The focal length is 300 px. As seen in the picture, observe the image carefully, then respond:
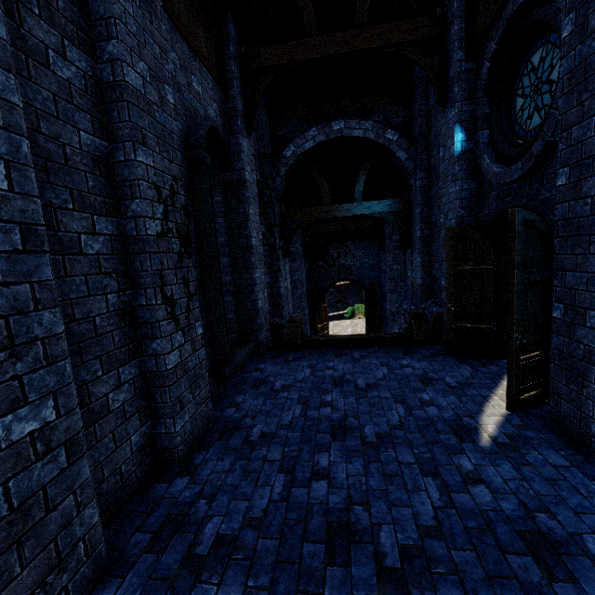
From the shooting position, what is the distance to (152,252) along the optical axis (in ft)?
10.4

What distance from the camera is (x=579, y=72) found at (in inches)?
116

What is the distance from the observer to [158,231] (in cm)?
330

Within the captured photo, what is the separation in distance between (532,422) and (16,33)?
6335 mm

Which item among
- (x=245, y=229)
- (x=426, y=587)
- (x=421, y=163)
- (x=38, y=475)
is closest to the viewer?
(x=38, y=475)

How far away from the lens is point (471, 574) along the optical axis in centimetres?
209

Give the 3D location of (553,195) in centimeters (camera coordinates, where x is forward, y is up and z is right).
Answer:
(394, 135, 339)

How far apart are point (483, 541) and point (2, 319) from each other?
12.0ft

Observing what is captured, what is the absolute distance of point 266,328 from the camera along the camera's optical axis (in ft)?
25.2

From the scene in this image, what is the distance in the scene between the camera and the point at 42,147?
92.0 inches

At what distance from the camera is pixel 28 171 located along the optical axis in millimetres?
1932

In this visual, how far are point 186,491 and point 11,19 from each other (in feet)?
13.9

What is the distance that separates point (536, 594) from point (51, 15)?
564 centimetres

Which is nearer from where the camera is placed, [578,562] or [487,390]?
[578,562]

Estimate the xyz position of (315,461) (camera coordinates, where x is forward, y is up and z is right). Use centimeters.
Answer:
(336, -185, 20)

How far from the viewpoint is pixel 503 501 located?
265 centimetres

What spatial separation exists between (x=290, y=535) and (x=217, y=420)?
7.35ft

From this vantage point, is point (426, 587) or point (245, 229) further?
point (245, 229)

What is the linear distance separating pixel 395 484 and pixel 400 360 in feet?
11.6

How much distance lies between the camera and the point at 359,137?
9.10 metres

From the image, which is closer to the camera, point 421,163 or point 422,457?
point 422,457

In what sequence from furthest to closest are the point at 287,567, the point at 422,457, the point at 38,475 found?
the point at 422,457
the point at 287,567
the point at 38,475

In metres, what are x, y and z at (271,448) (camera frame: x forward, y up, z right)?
(3.66, -1.86, -0.31)
